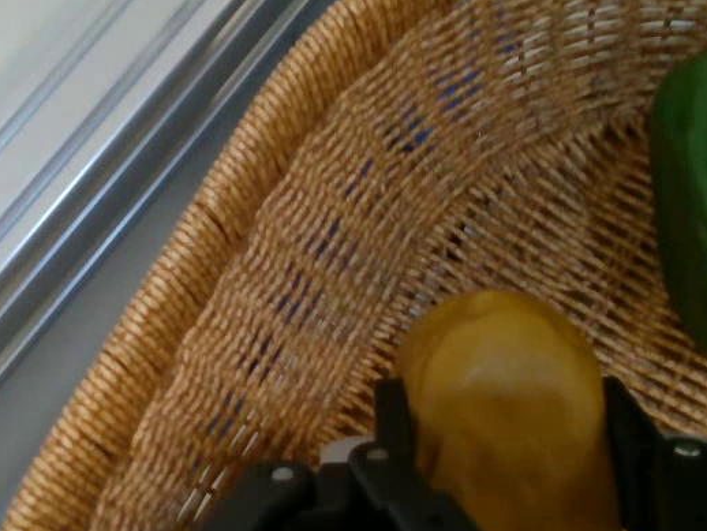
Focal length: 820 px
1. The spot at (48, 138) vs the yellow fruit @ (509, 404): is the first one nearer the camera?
no
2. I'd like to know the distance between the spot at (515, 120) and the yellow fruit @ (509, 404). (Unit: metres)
0.144 metres
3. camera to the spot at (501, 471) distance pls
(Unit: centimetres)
15.9 centimetres
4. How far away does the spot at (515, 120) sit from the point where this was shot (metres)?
0.281 metres
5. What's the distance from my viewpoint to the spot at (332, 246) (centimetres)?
26.5 centimetres
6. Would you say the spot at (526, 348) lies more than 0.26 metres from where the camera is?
no
